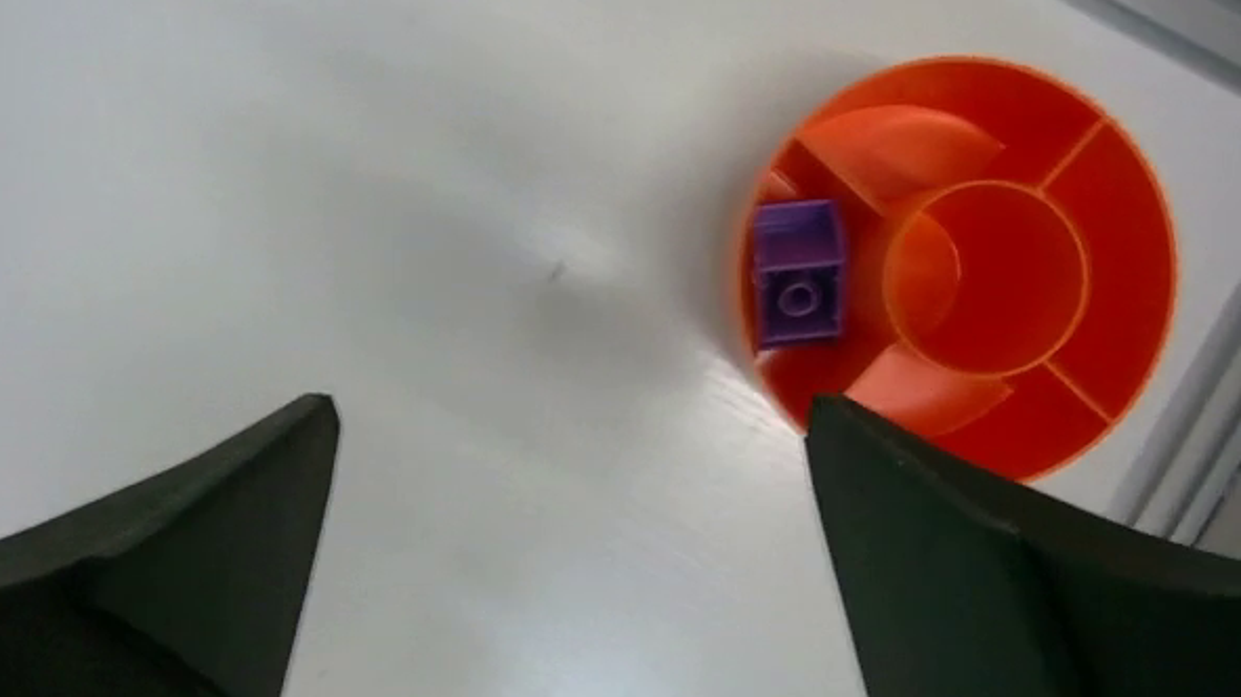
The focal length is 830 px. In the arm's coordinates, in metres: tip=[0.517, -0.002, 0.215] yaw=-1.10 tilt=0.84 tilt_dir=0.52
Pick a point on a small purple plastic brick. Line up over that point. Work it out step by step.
Small purple plastic brick: at (794, 236)
Spot straight below the gripper: (604, 332)
Error right in the image ≈ 0.070 m
Error up in the image ≈ 0.039 m
Image right, in the arm's axes = (cos(yaw), sin(yaw)) = (cos(-1.10), sin(-1.10)) = (0.454, -0.891)
Image up, in the arm's axes = (-sin(yaw), cos(yaw)) = (0.891, 0.454)
Move = error right × image right + error up × image up = 0.070 × (0.454, -0.891) + 0.039 × (0.891, 0.454) = (0.067, -0.045) m
New position = tip + move = (0.517, -0.002) + (0.067, -0.045) = (0.584, -0.047) m
Length of the move = √(0.067² + (-0.045)²) = 0.081 m
Lined up before moving (within 0.02 m)? 0.081 ≥ 0.02, so no
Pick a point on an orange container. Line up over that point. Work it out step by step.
Orange container: at (1004, 219)
Spot straight below the gripper: (604, 332)
Error right in the image ≈ 0.138 m
Error up in the image ≈ 0.043 m
Image right, in the arm's axes = (cos(yaw), sin(yaw)) = (cos(-1.10), sin(-1.10)) = (0.454, -0.891)
Image up, in the arm's axes = (-sin(yaw), cos(yaw)) = (0.891, 0.454)
Move = error right × image right + error up × image up = 0.138 × (0.454, -0.891) + 0.043 × (0.891, 0.454) = (0.101, -0.103) m
New position = tip + move = (0.517, -0.002) + (0.101, -0.103) = (0.618, -0.105) m
Length of the move = √(0.101² + (-0.103)²) = 0.144 m
Lined up before moving (within 0.02 m)? 0.144 ≥ 0.02, so no
